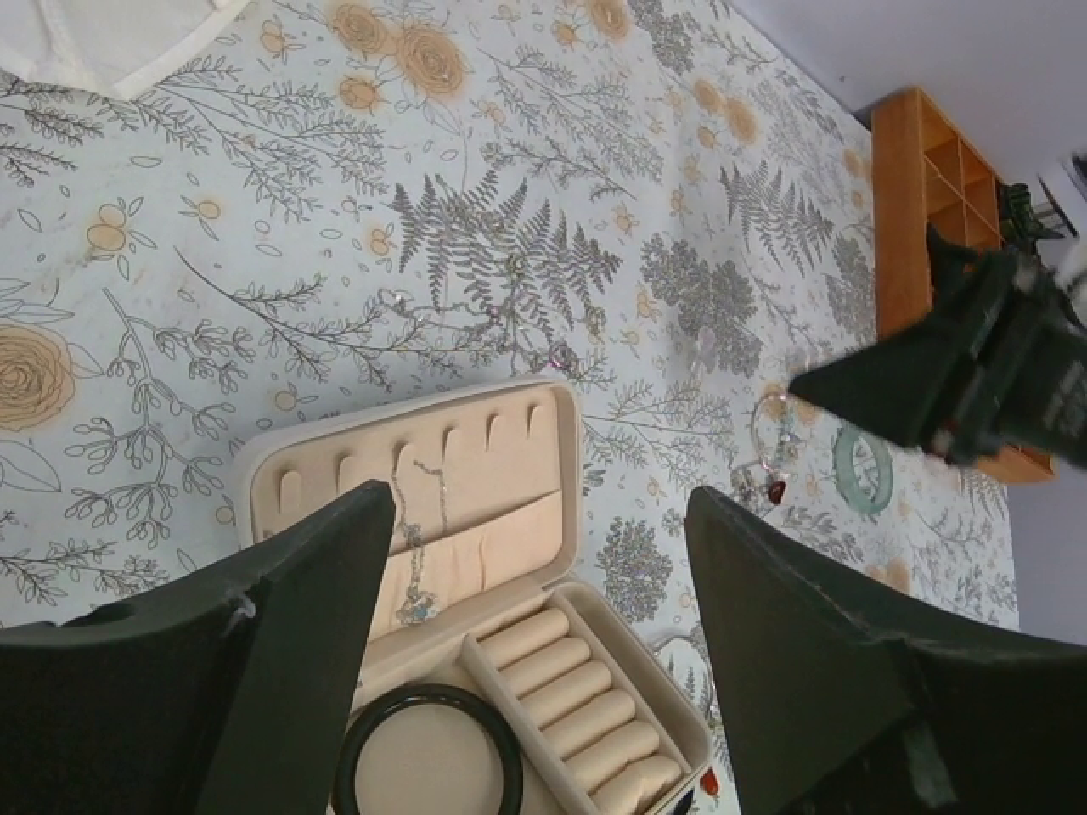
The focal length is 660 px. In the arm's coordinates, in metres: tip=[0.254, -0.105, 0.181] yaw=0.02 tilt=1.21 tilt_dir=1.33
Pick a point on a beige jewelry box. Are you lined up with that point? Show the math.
Beige jewelry box: at (481, 462)
Where the gripper would land if lowered vertically: (304, 539)
Offset right in the image ≈ 0.067 m
Offset up in the image ≈ 0.036 m
Image right, in the arm's axes = (cos(yaw), sin(yaw)) = (cos(0.02), sin(0.02)) = (1.000, 0.020)
Image up, in the arm's axes = (-sin(yaw), cos(yaw)) = (-0.020, 1.000)
Move = offset right * image right + offset up * image up = 0.067 * (1.000, 0.020) + 0.036 * (-0.020, 1.000) = (0.066, 0.037) m
Goal = tip + move = (0.254, -0.105) + (0.066, 0.037) = (0.320, -0.068) m
Distance to move = sqrt(0.066^2 + 0.037^2) = 0.076 m
Lined up (within 0.02 m)? 0.076 >= 0.02, so no
